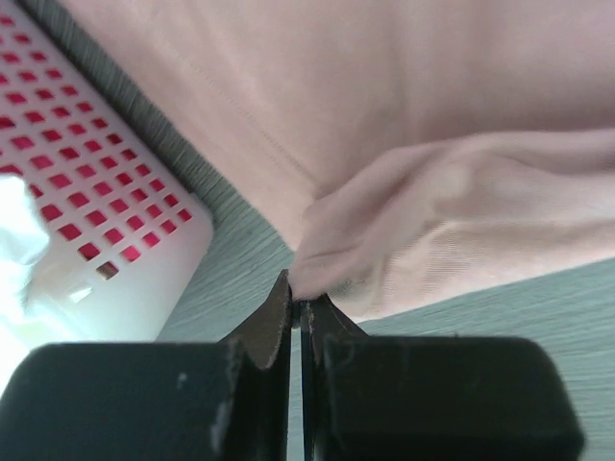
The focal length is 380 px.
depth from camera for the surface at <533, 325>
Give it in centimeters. Close to 16.3 cm.
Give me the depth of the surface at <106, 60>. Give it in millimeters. Close to 194 mm.
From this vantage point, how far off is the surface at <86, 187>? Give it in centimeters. It's about 16.5 cm away.
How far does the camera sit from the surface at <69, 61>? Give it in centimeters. It's 20.7 cm away.
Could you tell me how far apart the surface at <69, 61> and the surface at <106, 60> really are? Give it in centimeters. Looks like 3.1 cm.
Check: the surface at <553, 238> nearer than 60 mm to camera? no
